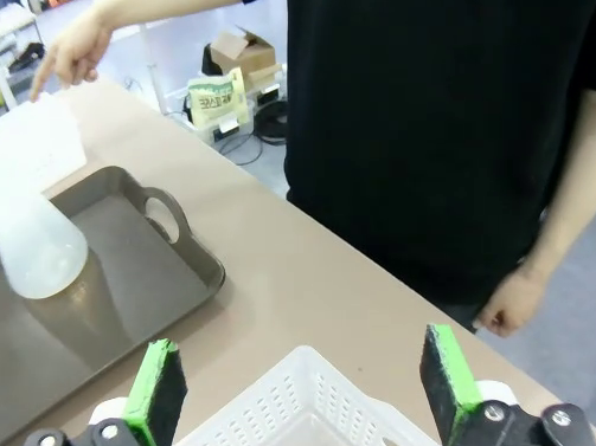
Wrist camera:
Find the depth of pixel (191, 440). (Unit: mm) That's 232 millimetres.
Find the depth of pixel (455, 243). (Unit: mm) That's 437 millimetres.
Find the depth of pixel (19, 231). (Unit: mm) That's 358 millimetres.
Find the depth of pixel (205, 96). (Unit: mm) That's 1935 millimetres.
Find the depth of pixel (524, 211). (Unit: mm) That's 404 millimetres.
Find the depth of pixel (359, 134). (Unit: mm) That's 423 millimetres.
